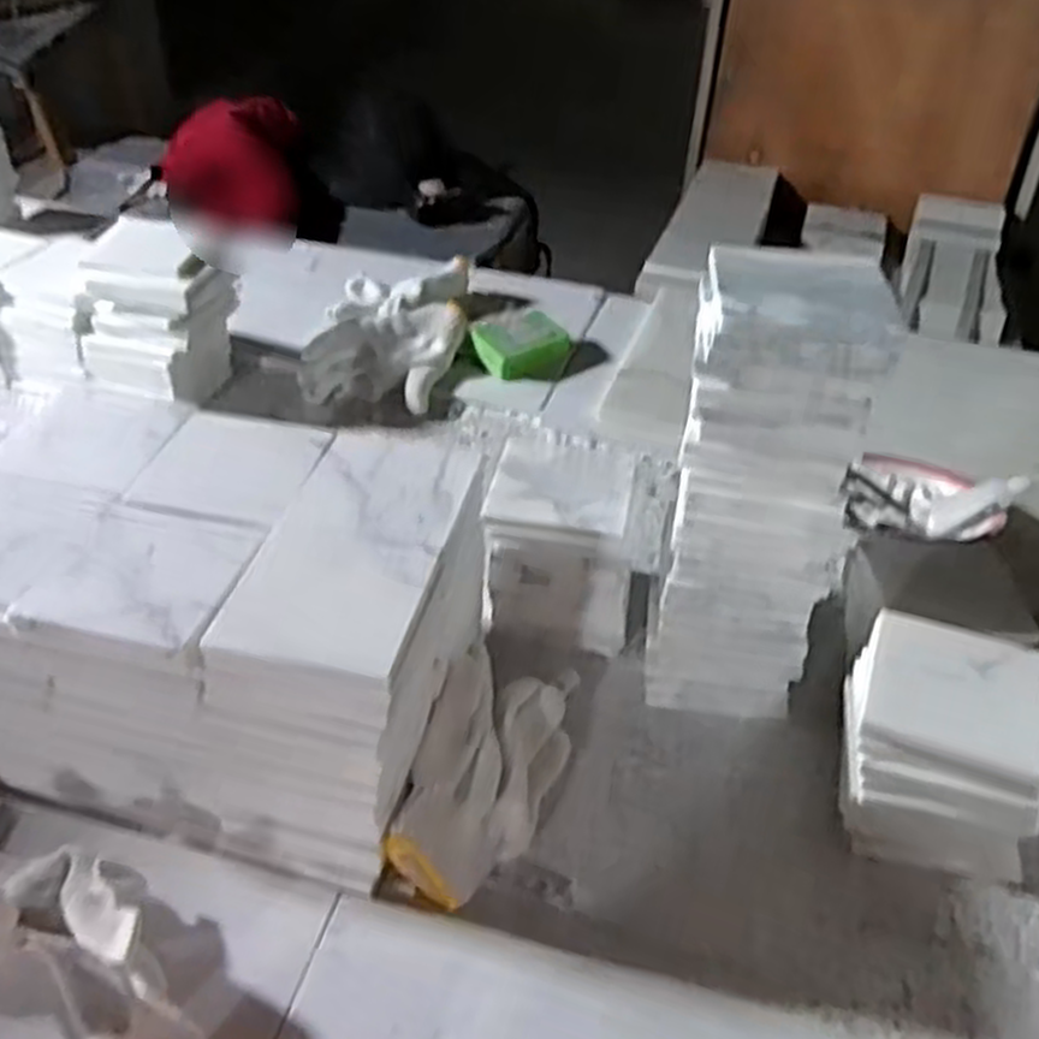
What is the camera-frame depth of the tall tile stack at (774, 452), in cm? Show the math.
Edges: (810, 253), (741, 718)
True span across the view: about 31.2 cm
Span in pixels = sqrt((810 - 741)^2 + (718 - 253)^2) = 470 px
Focal length: about 970 px
Distance from the camera = focal length * true span / span in pixels = 970 * 31.2 / 470 = 64.4 cm
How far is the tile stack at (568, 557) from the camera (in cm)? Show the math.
Edges: (558, 434), (558, 642)
True span across the view: about 15.8 cm
Span in pixels = 642 - 434 = 208 px
Distance from the camera = focal length * true span / span in pixels = 970 * 15.8 / 208 = 73.7 cm
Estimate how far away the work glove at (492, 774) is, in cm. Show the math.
Edges: (530, 676), (444, 909)
True span across the view: about 16.1 cm
Span in pixels = sqrt((530 - 444)^2 + (909 - 676)^2) = 248 px
Distance from the camera = focal length * true span / span in pixels = 970 * 16.1 / 248 = 63.0 cm
